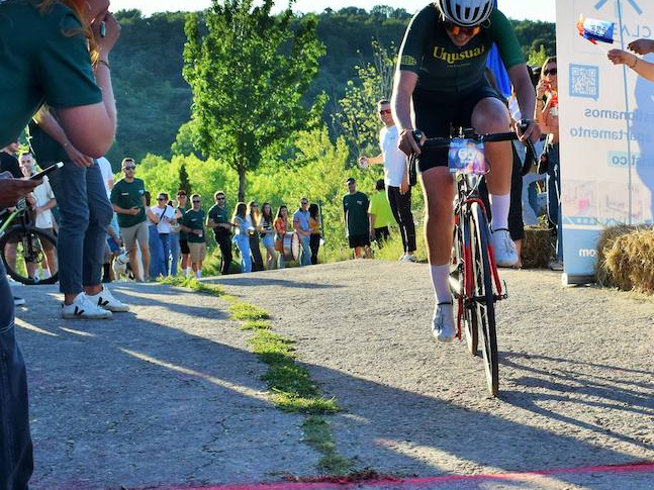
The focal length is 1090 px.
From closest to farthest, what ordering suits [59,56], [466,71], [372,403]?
[59,56]
[372,403]
[466,71]

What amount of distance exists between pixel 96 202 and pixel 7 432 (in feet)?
17.6

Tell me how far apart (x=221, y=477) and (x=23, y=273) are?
1111 cm

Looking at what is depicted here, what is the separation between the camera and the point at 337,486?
399cm

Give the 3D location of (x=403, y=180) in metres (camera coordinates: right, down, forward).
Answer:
(0.90, -0.75, 12.71)

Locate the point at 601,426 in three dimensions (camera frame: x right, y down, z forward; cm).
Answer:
(126, 84, 489)

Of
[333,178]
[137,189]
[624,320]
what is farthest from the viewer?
[333,178]

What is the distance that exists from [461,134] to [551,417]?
6.22ft

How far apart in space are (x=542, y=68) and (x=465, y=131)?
720 cm

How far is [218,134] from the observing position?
46.3 m

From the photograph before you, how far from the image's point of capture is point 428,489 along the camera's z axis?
3.92 m

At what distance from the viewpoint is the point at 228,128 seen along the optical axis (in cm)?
4593

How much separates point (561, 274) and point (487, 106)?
16.4 ft

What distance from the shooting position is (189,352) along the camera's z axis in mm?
7157

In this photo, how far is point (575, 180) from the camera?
1010 centimetres

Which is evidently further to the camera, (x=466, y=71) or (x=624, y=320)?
(x=624, y=320)

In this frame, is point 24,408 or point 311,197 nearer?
point 24,408

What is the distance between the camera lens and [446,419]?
5.13 m

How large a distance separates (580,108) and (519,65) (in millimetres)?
3533

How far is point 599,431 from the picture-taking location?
4.80 m

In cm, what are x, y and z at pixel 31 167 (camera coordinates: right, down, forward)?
(-405, -107, 1576)

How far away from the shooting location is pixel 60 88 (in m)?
3.32

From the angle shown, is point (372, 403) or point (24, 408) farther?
point (372, 403)
